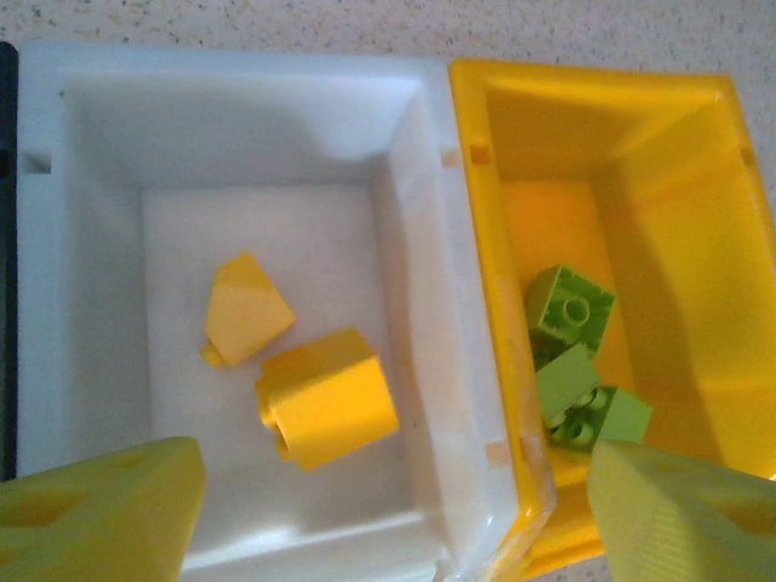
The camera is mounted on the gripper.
Input: What is the fingertip distance to the yellow bin at <679, 243> in m? A rough figure will do. Digits only.
Output: 0.18
Input: Estimate depth: the white bin at <412, 182>. Give it in m. A rough figure will do. Digits only.
Output: 0.16
Input: According to the camera on the gripper, do we move up or down to point at the white bin at <412, 182>?
Output: up
